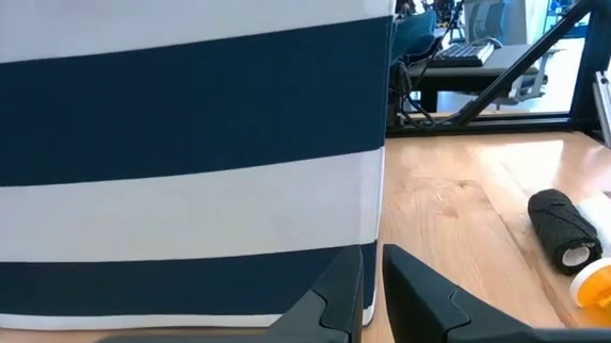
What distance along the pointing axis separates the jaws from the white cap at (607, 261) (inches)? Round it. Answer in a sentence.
Along where the gripper points, the separation between its tips and the white cap at (607, 261) is 5 in.

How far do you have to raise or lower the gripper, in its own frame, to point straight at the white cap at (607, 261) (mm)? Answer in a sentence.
For the arm to point straight at the white cap at (607, 261), its up/down shift in the tool frame is 81 mm down.

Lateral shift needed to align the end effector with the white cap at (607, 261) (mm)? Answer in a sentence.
The off-center distance of the white cap at (607, 261) from the gripper centerline is 196 mm right.

